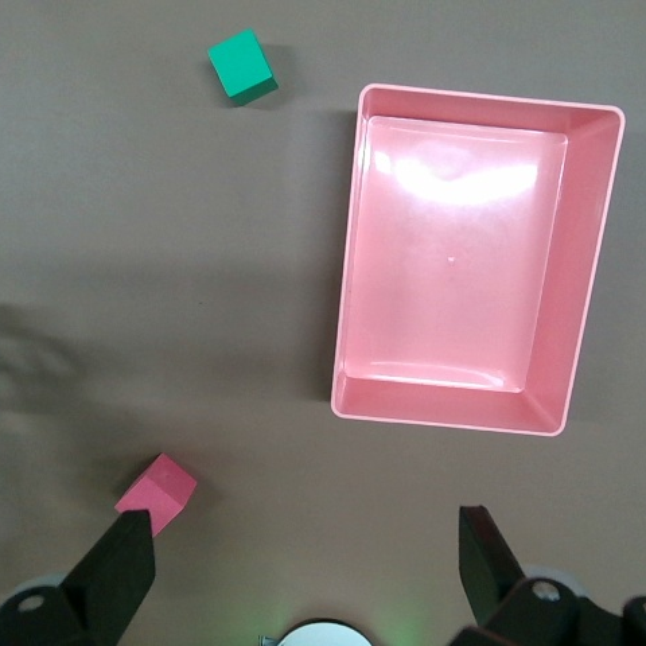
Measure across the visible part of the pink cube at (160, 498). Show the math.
Physical size ~ 6.1 cm
Edge pixels: (137, 478), (177, 513)
Apparent size = sqrt((177 - 137)**2 + (513 - 478)**2) = 53 px
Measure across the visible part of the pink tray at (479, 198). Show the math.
Physical size ~ 32.5 cm
Edge pixels: (462, 427), (493, 96)
Apparent size = sqrt((493 - 462)**2 + (427 - 96)**2) = 332 px
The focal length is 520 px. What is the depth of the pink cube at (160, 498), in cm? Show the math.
Distance = focal length * physical size / apparent size = 520 * 6.1 / 53 = 59.8 cm
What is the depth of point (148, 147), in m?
0.57
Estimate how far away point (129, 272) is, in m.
0.61
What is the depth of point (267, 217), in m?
0.59
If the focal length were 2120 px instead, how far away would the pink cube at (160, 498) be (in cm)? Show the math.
Distance = focal length * physical size / apparent size = 2120 * 6.1 / 53 = 244.0 cm
